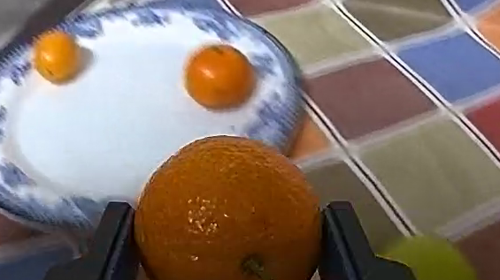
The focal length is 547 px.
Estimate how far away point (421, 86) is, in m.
0.34
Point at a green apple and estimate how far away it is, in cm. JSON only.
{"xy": [437, 271], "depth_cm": 18.5}
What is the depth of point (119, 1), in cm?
45.7
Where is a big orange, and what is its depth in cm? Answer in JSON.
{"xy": [228, 228], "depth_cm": 10.1}
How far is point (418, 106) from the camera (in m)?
0.33
